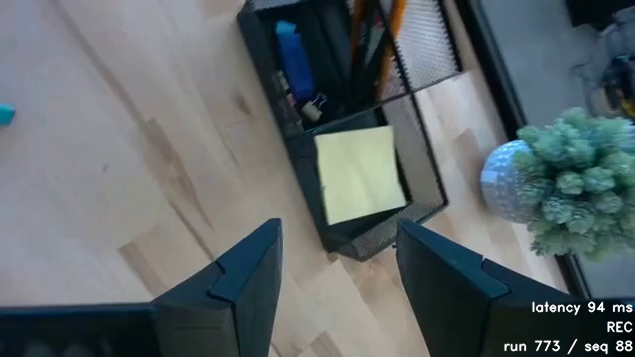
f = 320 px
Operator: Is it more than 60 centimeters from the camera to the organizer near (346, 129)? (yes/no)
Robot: No
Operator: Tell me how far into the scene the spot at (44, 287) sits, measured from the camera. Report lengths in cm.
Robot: Approx. 19.6 centimeters
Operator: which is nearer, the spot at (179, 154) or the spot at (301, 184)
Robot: The spot at (179, 154)
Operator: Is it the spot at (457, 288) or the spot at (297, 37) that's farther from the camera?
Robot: The spot at (297, 37)
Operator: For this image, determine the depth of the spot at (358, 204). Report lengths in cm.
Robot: Approx. 29.7 centimeters
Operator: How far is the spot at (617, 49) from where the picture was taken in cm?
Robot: Approx. 214.5 centimeters
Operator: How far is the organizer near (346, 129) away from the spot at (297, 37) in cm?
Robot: Approx. 8.8 centimeters
